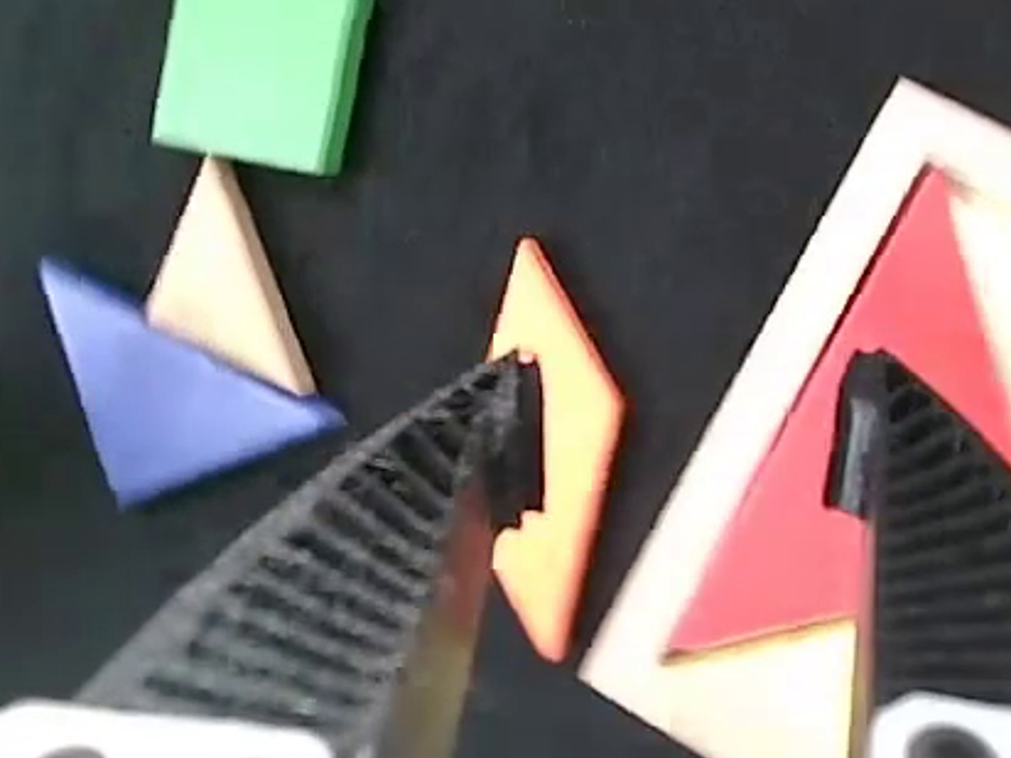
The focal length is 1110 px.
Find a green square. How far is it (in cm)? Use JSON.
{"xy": [263, 60], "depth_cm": 20.5}
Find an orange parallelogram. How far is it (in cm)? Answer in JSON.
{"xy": [570, 516], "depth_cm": 20.3}
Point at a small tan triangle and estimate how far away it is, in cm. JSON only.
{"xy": [229, 280], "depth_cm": 21.4}
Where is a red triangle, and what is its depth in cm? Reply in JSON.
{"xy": [791, 526], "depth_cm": 19.7}
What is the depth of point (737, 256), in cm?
20.0
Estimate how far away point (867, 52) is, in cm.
19.4
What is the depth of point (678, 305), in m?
0.20
